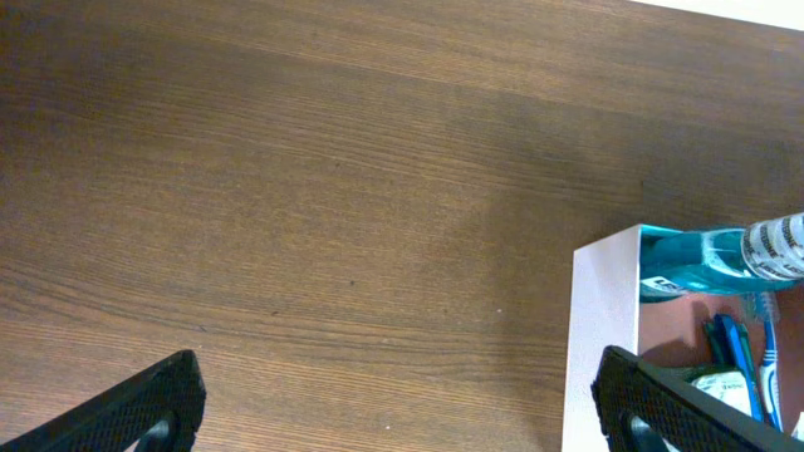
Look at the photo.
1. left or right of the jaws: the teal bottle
right
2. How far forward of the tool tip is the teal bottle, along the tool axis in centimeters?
12.7
